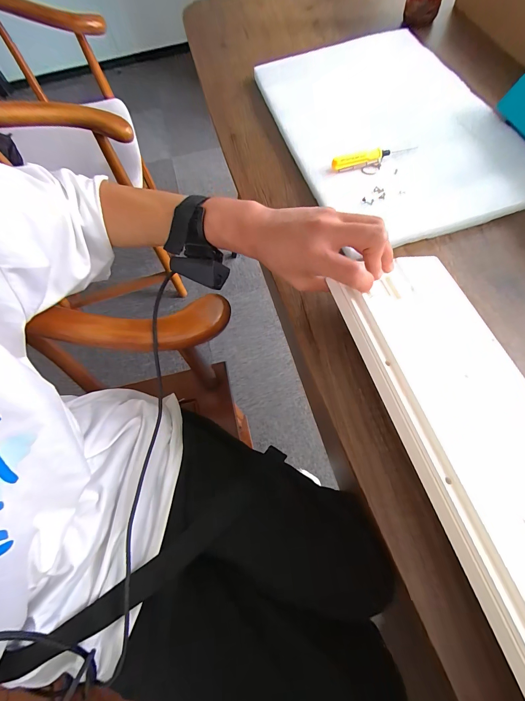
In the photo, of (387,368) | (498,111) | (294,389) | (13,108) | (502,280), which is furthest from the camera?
(294,389)

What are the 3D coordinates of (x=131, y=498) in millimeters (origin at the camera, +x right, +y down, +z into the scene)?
(-172, 193, 387)

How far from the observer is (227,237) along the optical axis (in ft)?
0.993

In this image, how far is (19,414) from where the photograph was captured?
0.838ft

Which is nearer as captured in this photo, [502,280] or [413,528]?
[413,528]

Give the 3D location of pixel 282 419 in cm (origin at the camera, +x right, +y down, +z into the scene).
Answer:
(6.7, 23.8, 101.5)

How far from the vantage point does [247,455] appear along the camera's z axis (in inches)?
18.63

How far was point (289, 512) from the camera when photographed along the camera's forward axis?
40.7 centimetres

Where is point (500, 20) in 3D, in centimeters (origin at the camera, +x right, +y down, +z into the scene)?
(46.6, -64.6, 57.9)

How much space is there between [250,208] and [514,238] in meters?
0.333

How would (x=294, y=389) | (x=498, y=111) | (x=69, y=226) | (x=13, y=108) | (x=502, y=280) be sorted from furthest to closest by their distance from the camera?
(x=294, y=389) → (x=13, y=108) → (x=498, y=111) → (x=502, y=280) → (x=69, y=226)

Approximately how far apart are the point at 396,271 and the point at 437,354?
0.299 ft

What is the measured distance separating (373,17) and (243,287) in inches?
32.92

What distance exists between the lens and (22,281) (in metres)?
0.282

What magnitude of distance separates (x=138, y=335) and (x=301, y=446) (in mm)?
749

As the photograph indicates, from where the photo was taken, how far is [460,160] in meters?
0.397

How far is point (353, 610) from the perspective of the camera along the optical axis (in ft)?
1.216

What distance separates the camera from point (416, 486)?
25.8 cm

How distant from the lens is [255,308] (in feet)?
3.948

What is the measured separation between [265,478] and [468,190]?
0.473 meters

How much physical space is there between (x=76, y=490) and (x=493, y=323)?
49.3cm

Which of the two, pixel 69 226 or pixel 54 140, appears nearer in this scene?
pixel 69 226

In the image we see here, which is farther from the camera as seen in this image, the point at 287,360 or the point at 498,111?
the point at 287,360
